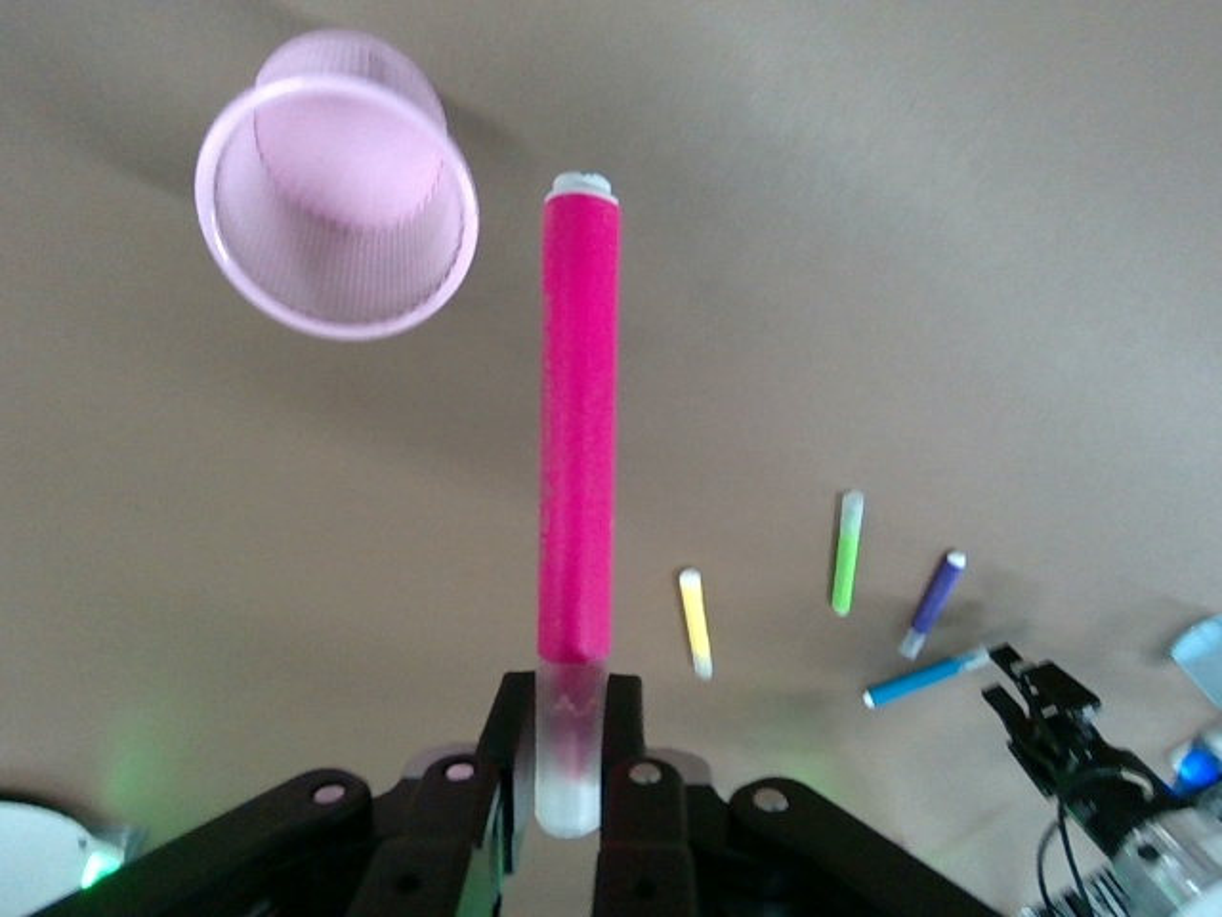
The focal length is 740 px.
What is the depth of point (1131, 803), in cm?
64.7
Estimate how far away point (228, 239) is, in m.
0.248
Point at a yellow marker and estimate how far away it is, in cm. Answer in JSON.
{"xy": [690, 581], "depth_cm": 55.1}
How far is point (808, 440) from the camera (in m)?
0.502
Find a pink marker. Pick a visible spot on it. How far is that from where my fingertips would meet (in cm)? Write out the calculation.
Where the fingertips would meet: at (570, 746), depth ≈ 16.4 cm
Pink marker: at (579, 209), depth ≈ 12.6 cm
Forward = object depth - fingertip depth = 12.6 - 16.4 = -3.8 cm
Right of the fingertips ≈ 0.4 cm
Down from the fingertips ≈ -10.6 cm
Distance = √(forward² + right² + down²) = √((-3.8)² + 0.4² + (-10.6)²) = 11.3 cm
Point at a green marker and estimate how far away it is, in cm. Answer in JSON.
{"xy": [854, 501], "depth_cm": 54.1}
